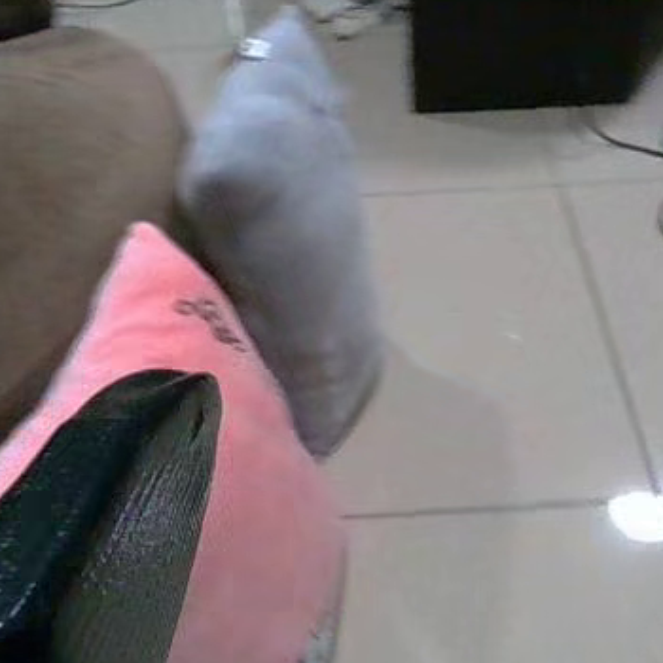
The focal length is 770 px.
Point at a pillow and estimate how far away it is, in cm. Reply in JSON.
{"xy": [269, 196], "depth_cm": 59.7}
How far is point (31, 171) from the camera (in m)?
0.552
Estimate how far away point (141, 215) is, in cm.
57.3
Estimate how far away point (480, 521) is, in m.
0.765
